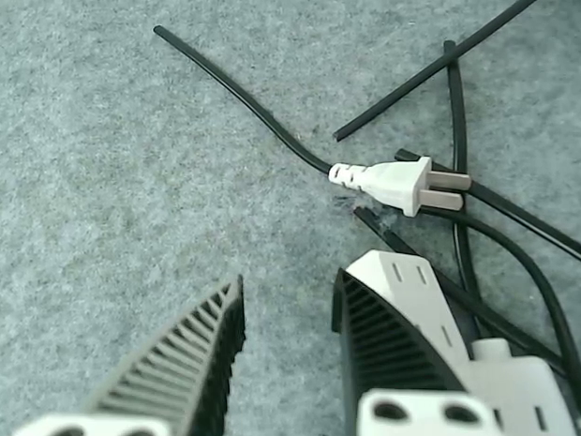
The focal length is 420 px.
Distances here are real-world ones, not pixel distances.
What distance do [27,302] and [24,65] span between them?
13.6cm

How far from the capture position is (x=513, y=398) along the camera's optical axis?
13.2cm

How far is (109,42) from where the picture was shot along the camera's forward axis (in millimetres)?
232

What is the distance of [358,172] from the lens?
172 mm

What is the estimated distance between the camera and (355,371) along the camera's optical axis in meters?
0.091

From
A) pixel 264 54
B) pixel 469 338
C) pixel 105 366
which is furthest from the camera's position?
pixel 264 54

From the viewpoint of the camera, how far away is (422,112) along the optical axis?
0.615 feet

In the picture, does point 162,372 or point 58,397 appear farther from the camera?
point 58,397

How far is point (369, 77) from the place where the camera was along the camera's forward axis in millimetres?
198

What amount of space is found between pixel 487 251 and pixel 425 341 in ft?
0.276

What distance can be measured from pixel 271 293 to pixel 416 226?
65 mm

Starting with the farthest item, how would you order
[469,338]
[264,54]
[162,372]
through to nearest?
[264,54] > [469,338] > [162,372]

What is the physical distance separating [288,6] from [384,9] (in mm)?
49

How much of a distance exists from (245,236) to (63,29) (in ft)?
0.558

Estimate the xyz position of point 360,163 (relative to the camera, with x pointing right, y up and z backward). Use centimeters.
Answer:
(3.0, 2.4, -18.5)

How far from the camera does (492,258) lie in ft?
0.533

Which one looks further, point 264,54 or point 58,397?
point 264,54

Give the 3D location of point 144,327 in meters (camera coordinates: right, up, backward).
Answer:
(-0.061, -0.046, -0.178)

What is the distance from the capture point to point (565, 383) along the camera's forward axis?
0.142 m

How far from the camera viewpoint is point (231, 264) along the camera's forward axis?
18.0 cm

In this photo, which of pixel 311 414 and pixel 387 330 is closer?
pixel 387 330

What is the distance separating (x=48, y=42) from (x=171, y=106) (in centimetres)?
9.4

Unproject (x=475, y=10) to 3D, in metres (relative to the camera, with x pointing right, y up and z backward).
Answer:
(0.087, 0.097, -0.199)
